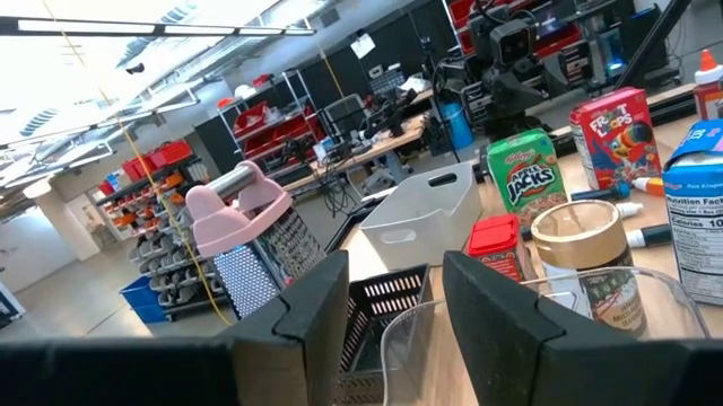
From the camera's view, the tan lid is located, with respect to the hand, on the right.
The sideways direction that takes the gripper away from the red-lidded jar near (495, 246) is left.
